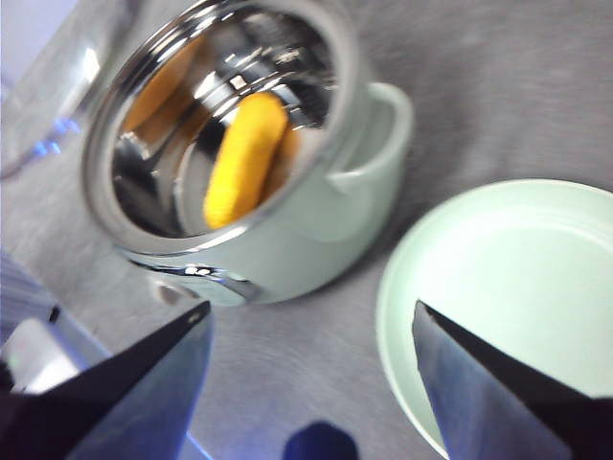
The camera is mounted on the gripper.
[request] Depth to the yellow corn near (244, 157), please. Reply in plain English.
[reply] Somewhere near 13.9 in.
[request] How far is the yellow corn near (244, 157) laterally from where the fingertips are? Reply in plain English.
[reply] Probably 2.2 in to the left.
